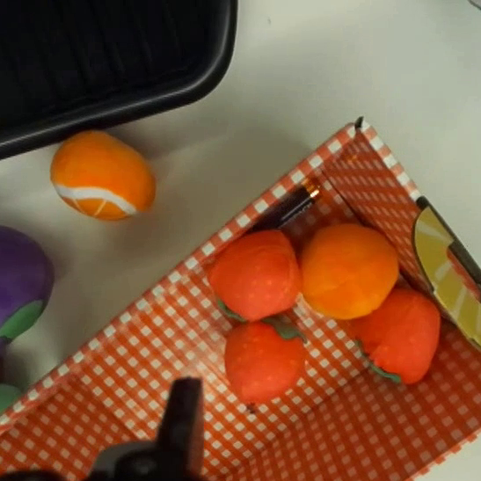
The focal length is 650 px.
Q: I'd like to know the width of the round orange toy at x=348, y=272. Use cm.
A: Approximately 5.5 centimetres.
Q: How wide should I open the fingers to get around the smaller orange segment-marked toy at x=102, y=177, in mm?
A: Approximately 56 millimetres.
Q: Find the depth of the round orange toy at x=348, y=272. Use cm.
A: Approximately 36.3 centimetres.
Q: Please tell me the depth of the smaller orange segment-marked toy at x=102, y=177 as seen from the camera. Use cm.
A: Approximately 33.8 centimetres.
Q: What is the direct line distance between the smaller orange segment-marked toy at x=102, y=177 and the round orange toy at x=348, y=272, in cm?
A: Approximately 14.3 centimetres.
